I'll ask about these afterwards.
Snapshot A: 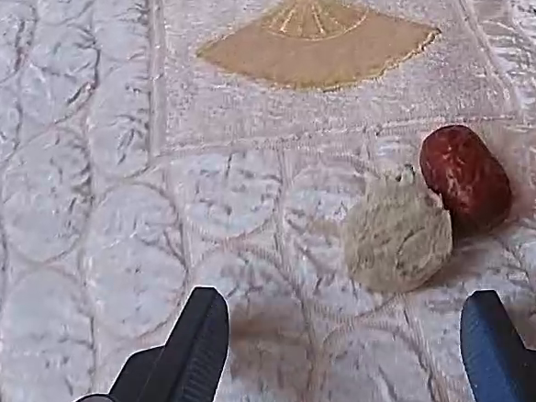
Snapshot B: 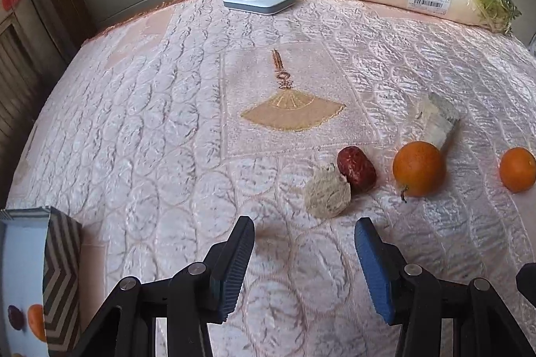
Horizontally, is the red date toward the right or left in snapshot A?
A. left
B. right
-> B.
